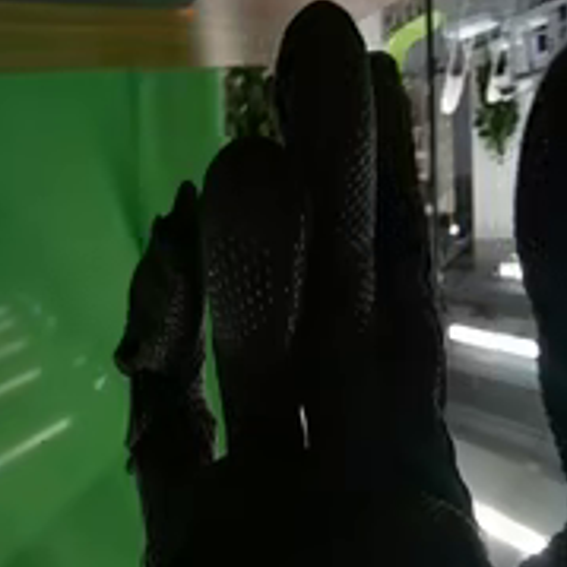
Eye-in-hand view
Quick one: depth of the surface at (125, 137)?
Maybe 50.4 inches.
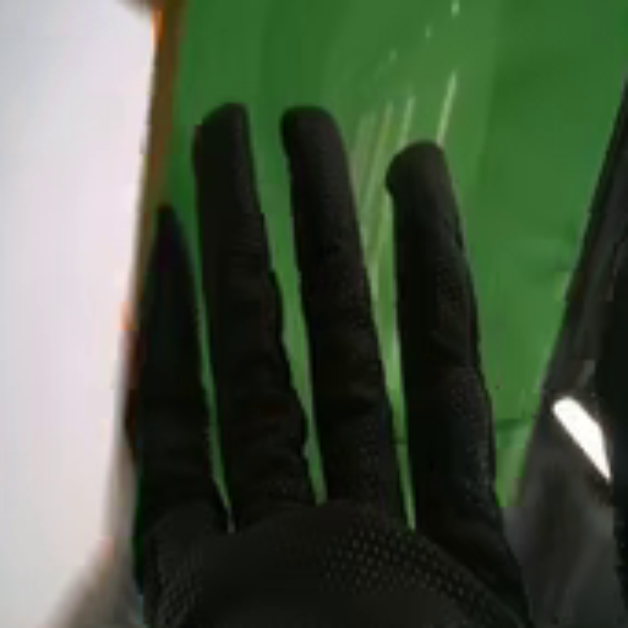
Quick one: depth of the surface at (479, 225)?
Maybe 49.7 inches.
